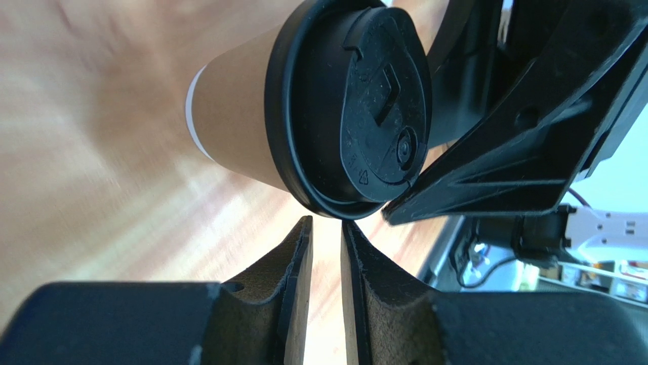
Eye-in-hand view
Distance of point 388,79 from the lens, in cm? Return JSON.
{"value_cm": 11.3}
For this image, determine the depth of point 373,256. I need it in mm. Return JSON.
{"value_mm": 99}
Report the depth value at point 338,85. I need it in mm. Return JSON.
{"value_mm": 96}
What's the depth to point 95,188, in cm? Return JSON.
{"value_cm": 14.4}
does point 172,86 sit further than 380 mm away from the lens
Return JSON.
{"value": false}
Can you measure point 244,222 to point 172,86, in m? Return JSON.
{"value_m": 0.088}
